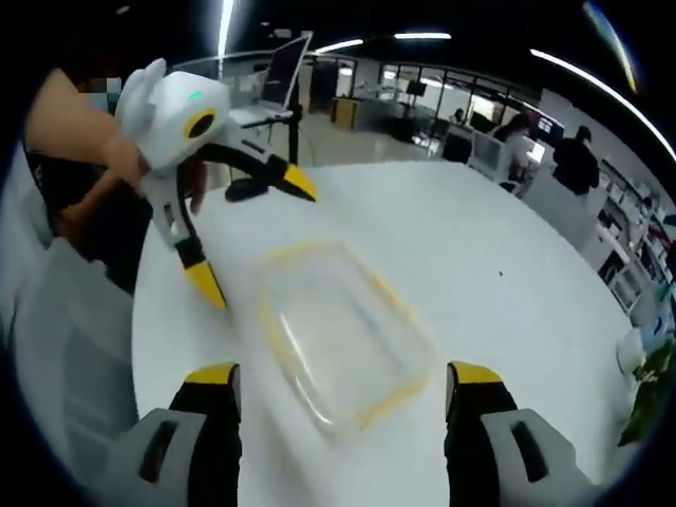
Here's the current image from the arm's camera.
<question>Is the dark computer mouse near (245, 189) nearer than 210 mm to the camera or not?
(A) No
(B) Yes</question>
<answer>A</answer>
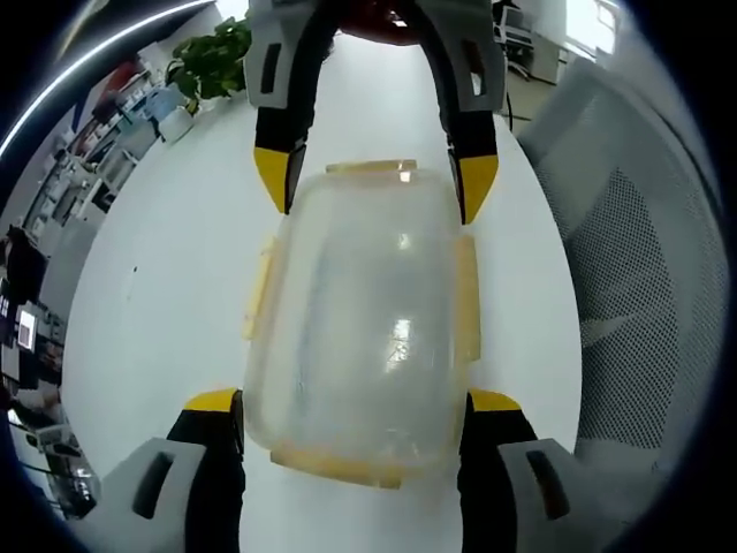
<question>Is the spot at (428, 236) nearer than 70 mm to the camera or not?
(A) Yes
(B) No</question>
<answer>B</answer>
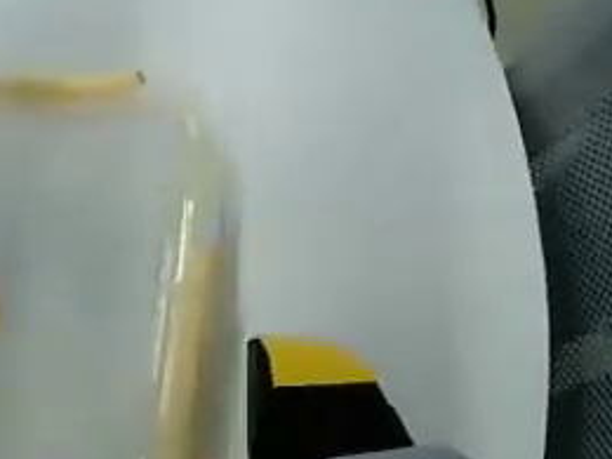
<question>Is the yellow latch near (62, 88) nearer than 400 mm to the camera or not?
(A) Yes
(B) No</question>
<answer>A</answer>
